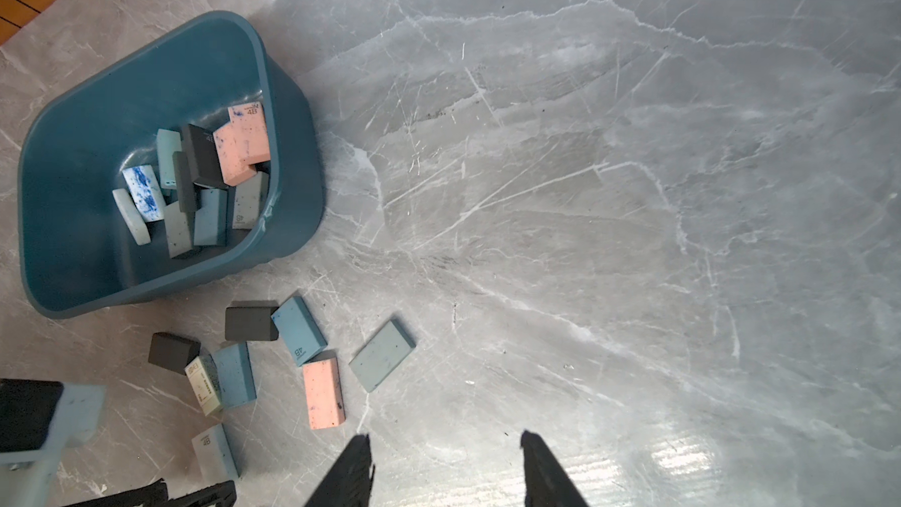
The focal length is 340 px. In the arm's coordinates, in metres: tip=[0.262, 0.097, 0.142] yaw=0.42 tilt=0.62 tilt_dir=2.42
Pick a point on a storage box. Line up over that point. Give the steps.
Storage box: at (81, 140)
Where the gripper would land: (505, 365)
Gap right in the picture ≈ -0.361 m
Gap up in the picture ≈ 0.163 m
Picture right, in the arm's axes = (cos(yaw), sin(yaw)) = (cos(0.42), sin(0.42)) = (0.913, 0.408)
Picture up, in the arm's axes = (-sin(yaw), cos(yaw)) = (-0.408, 0.913)
Move = gap right × picture right + gap up × picture up = -0.361 × (0.913, 0.408) + 0.163 × (-0.408, 0.913) = (-0.396, 0.002) m
Target = tip + move = (0.262, 0.097) + (-0.396, 0.002) = (-0.134, 0.099) m
Distance to move = √((-0.396)² + 0.002²) = 0.396 m
Lined up already (within 0.02 m)? 0.396 ≥ 0.02, so no
